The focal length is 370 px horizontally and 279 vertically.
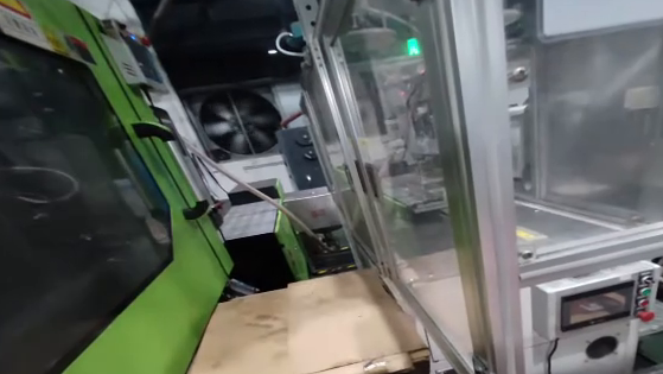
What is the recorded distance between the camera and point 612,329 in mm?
921

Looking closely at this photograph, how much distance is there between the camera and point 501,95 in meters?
0.25

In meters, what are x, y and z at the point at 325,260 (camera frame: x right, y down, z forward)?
(-0.069, 0.941, 3.622)

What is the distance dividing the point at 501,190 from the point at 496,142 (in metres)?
0.04

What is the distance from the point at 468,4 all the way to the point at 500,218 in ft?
0.55

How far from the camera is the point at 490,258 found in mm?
274

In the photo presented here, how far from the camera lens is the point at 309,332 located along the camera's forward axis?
2.577ft

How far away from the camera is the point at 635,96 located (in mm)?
887

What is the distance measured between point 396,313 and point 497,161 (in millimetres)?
688

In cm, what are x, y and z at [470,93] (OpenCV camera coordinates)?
(8.6, -7.4, 25.2)

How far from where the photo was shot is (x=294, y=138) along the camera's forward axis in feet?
14.84

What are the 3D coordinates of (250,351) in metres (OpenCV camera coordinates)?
(-0.185, 0.469, 0.760)

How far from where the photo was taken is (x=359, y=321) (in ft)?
2.64

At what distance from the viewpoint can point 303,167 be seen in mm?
4552

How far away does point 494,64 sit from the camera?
248mm
